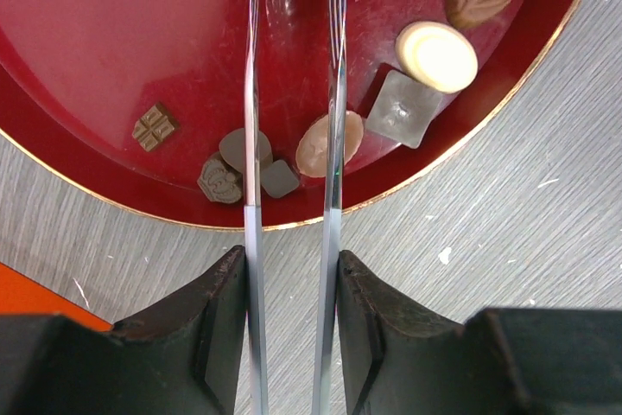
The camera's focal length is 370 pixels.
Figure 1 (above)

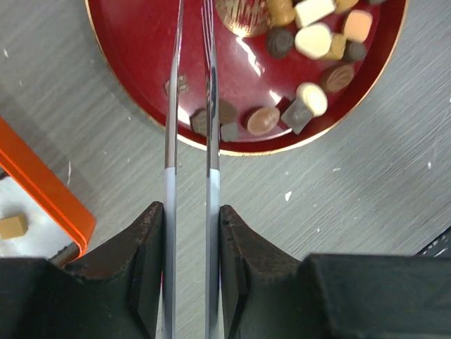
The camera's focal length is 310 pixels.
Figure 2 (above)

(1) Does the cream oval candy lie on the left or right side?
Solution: Right
